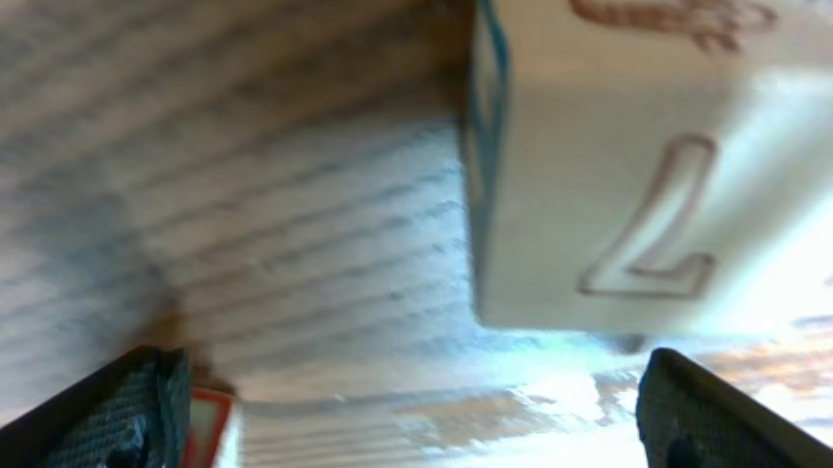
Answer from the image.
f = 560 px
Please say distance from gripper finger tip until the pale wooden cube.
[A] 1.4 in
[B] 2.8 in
[B] 2.8 in
